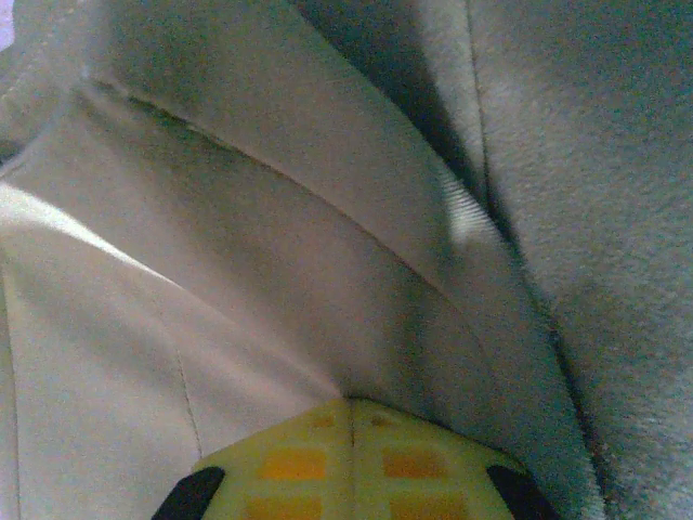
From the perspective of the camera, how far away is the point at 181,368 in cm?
12.5

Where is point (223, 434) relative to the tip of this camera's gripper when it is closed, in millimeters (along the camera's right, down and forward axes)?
(-37, 14, 26)

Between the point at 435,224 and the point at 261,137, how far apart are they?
44mm

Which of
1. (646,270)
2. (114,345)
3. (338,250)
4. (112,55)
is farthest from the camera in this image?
(114,345)

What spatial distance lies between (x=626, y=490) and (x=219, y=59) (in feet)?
0.39

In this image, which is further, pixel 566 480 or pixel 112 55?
pixel 112 55

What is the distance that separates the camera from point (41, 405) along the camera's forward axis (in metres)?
0.15

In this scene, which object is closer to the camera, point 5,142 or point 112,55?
point 112,55

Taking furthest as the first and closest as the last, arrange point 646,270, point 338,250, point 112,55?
point 112,55
point 338,250
point 646,270

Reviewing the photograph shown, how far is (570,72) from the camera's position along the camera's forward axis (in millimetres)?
61

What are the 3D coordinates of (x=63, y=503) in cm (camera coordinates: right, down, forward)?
(-10.4, 8.8, 15.4)

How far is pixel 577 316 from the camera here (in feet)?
0.23

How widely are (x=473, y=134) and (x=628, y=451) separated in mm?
59

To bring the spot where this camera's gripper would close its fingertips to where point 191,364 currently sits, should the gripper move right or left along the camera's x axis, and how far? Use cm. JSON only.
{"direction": "left", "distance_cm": 4.7}

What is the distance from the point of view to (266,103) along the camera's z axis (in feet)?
0.30

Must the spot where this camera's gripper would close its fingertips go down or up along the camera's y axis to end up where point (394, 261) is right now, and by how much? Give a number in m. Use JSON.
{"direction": "up", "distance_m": 0.035}

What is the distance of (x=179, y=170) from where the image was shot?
0.11 metres

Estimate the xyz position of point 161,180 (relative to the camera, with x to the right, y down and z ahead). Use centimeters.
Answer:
(-4.9, -2.2, 11.0)

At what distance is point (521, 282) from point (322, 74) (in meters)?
0.05

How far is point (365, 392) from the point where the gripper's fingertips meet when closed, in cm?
0.7

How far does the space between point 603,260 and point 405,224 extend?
0.03 metres

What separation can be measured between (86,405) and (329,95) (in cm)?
13.7

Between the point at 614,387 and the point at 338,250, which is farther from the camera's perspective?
the point at 338,250

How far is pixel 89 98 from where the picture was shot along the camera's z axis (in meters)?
0.12

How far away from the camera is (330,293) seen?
3.65 inches

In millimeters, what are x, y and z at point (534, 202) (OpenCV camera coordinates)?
(30, -10, 69)

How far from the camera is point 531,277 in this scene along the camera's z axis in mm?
72
